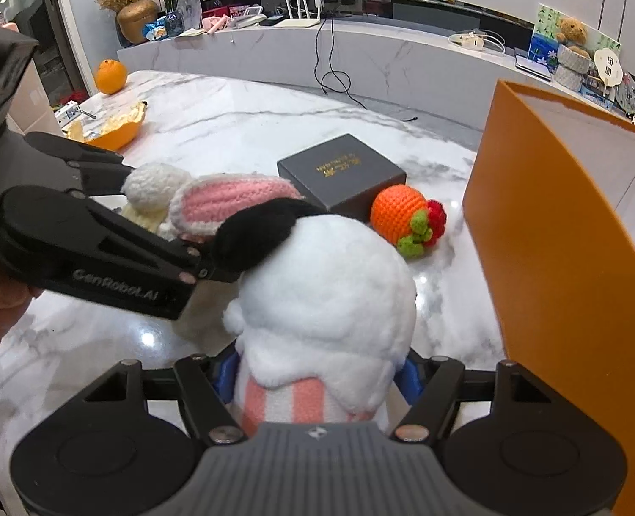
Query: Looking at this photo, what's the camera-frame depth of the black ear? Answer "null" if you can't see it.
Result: about 9.6 cm
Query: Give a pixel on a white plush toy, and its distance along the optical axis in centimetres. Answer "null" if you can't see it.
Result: (x=325, y=294), 9.2 cm
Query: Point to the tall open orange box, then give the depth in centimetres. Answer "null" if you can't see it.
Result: (x=553, y=219), 10.9 cm
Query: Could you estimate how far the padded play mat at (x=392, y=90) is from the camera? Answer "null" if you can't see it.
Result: null
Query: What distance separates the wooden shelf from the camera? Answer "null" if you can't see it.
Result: null
